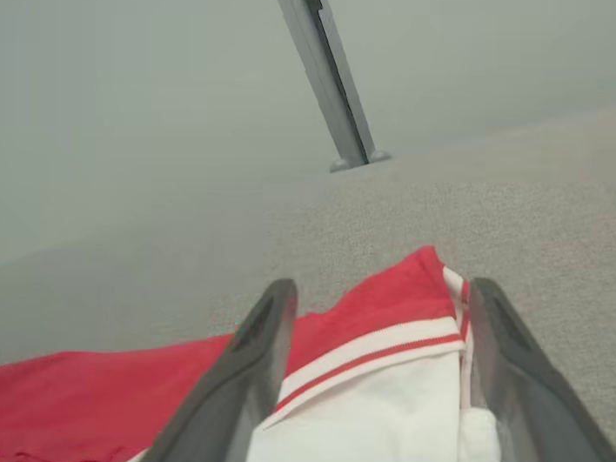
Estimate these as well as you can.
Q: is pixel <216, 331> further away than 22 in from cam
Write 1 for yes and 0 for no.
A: 0
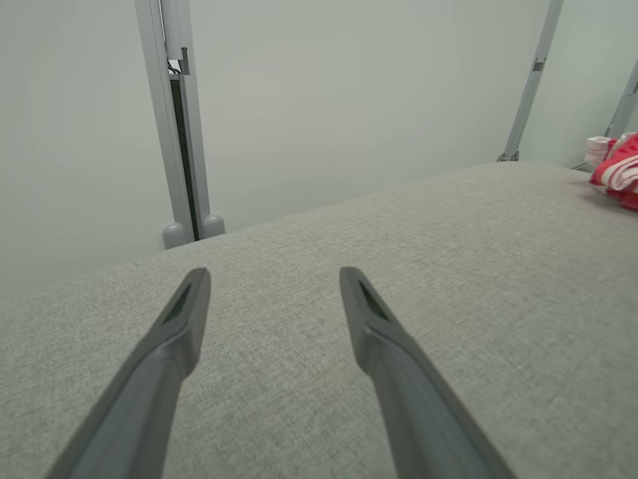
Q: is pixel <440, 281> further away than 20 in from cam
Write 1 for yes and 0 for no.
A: 0
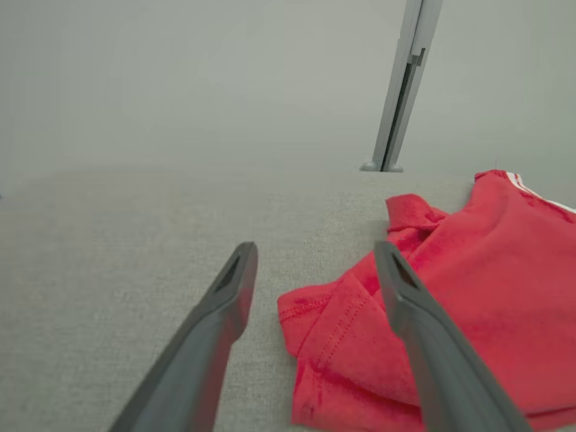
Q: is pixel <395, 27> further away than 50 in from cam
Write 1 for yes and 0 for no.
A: 0
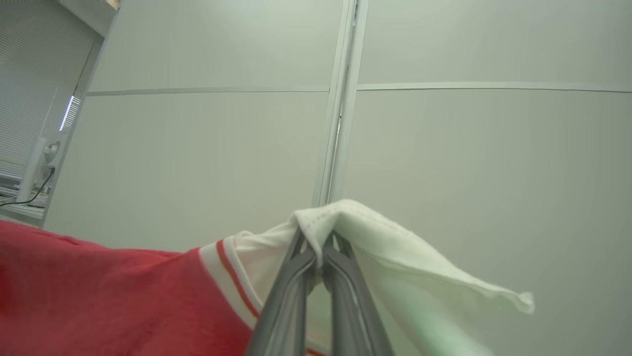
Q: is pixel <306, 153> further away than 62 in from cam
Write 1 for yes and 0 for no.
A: 0
